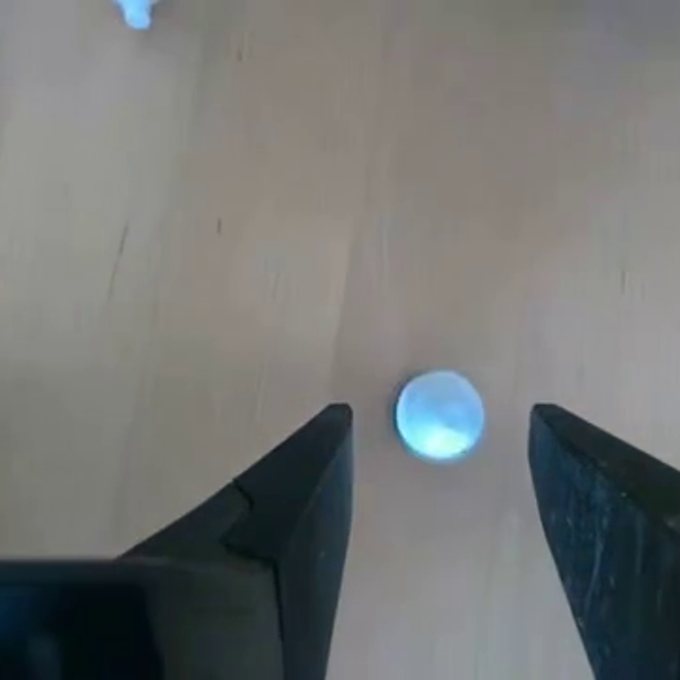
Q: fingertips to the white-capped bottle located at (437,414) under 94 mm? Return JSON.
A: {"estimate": true}
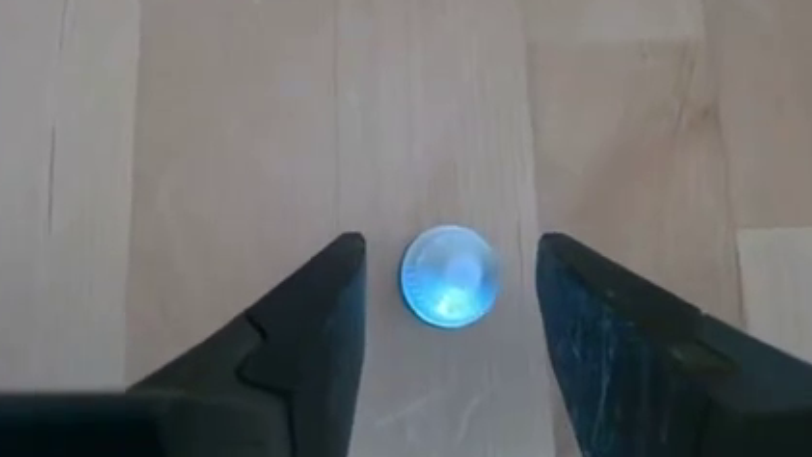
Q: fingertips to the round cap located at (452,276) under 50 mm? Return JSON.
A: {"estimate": true}
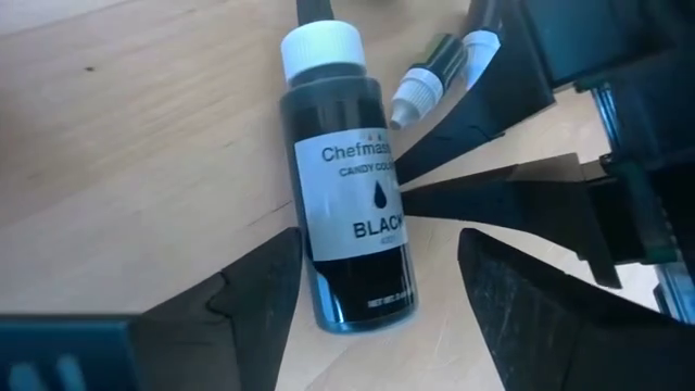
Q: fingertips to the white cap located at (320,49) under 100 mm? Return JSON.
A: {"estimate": true}
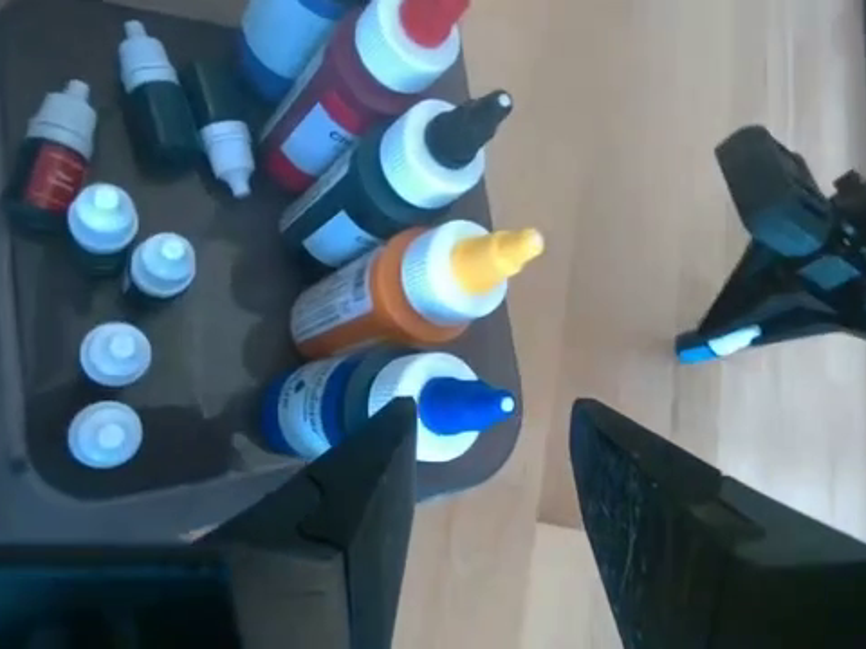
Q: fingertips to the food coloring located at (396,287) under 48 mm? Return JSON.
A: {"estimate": false}
